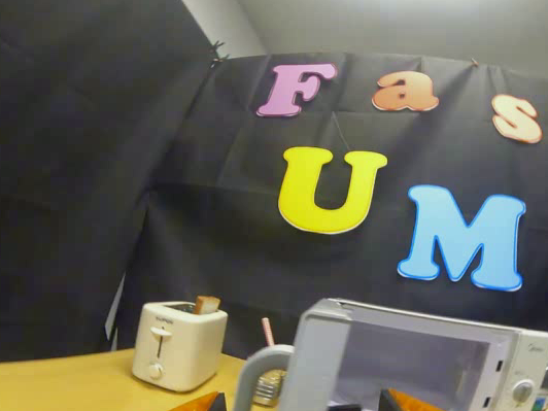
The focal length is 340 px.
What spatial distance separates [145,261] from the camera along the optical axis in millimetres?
1044

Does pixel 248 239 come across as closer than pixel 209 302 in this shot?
No

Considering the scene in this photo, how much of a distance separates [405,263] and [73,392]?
796 millimetres

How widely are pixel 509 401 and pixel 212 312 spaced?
582 millimetres

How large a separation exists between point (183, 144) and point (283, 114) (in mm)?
373

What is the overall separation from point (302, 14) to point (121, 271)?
2.282 m

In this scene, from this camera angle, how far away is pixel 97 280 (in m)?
0.926

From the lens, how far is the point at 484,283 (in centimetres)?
72.0

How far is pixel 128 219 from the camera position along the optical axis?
1.038m

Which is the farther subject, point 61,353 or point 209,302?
point 61,353

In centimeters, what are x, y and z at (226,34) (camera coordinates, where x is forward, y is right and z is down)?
(197.4, -34.0, -132.8)

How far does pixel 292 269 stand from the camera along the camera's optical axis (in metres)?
0.897

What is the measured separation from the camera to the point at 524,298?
675mm

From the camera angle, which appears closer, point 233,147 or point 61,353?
point 61,353

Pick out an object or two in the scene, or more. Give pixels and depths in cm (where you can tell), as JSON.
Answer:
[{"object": "white toaster", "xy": [177, 344], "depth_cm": 48.7}, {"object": "wooden table", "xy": [50, 401], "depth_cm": 30.0}, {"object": "white microwave", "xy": [461, 365]}]

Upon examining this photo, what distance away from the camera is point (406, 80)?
3.545ft

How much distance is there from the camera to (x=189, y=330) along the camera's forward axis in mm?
497

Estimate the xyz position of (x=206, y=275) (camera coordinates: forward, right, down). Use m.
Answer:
(0.964, -0.202, 0.231)
